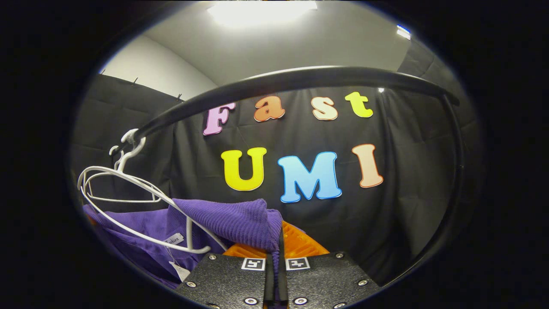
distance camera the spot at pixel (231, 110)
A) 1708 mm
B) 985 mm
B
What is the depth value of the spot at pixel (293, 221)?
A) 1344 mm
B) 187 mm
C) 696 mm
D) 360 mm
C
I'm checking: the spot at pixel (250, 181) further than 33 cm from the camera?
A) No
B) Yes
B
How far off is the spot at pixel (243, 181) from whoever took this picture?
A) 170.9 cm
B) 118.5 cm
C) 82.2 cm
C
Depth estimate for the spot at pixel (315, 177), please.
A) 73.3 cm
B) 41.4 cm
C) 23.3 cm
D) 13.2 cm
A
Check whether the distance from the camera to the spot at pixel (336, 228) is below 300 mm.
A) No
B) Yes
A
